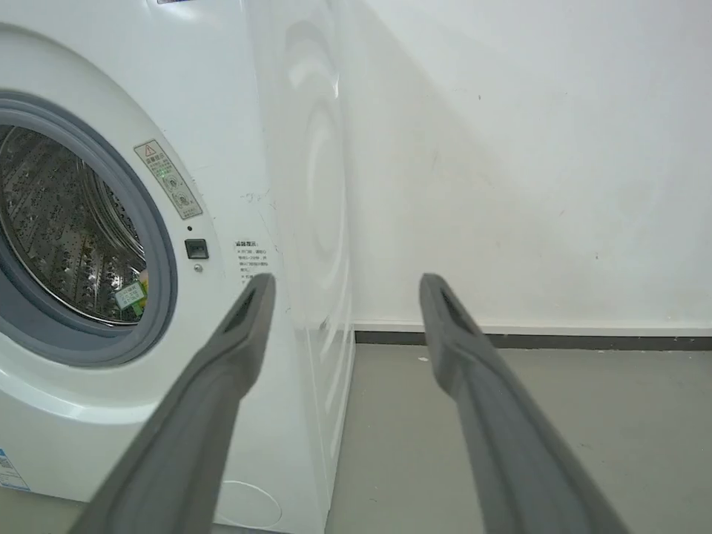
The point at 641,49 and the point at 225,348: which of them is farther from the lens? The point at 641,49
Estimate how far the point at 18,165 lies from the point at 336,442 in the physical scene. Around 65.7 cm
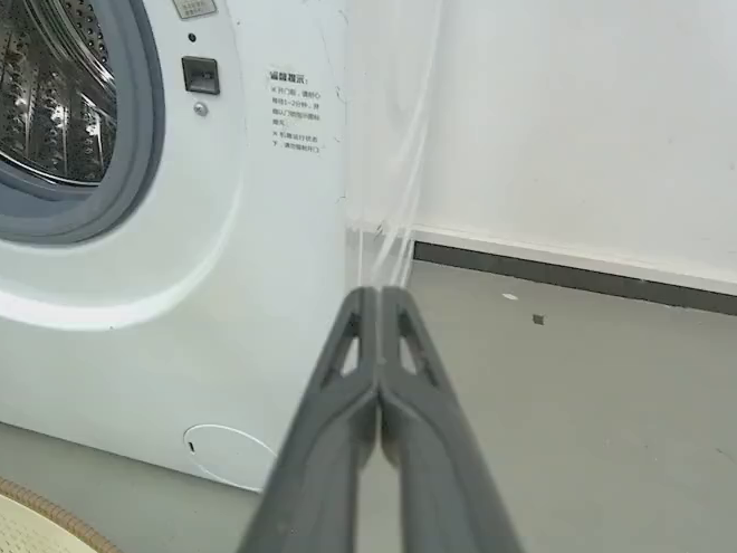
The point at 658,323 and the point at 152,332: which of them is farther from the lens? The point at 658,323
Estimate how far the point at 101,297 lies from the point at 247,439 in the physical scene. Around 19.4 cm
